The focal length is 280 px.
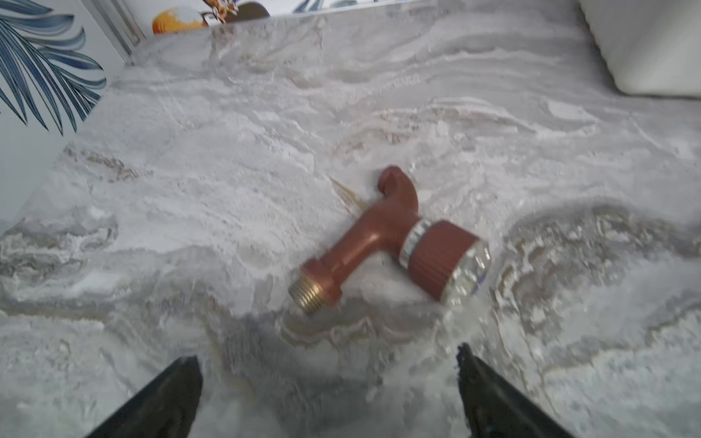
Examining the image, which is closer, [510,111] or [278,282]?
[278,282]

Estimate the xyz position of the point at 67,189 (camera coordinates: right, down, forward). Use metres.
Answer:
(-0.268, -0.026, 0.240)

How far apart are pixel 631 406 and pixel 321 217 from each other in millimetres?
178

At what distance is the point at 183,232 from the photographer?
0.658 feet

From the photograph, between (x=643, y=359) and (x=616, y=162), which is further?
(x=616, y=162)

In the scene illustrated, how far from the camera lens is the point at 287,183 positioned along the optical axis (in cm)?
21.8

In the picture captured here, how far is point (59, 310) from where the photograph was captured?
0.570 ft

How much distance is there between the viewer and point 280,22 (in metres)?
0.374

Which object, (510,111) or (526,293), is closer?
(526,293)

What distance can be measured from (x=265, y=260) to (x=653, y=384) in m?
0.206

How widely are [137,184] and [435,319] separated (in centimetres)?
26.2

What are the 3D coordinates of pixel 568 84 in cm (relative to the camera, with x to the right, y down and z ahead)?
(18.6, -10.8, 25.3)

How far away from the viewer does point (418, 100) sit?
0.259 m

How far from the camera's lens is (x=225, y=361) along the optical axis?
0.501 ft

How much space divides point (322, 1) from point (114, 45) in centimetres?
30.4

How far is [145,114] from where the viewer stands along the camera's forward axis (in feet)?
0.953

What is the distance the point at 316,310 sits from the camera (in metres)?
0.151

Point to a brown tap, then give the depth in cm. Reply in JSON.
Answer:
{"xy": [389, 240], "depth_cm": 16.3}
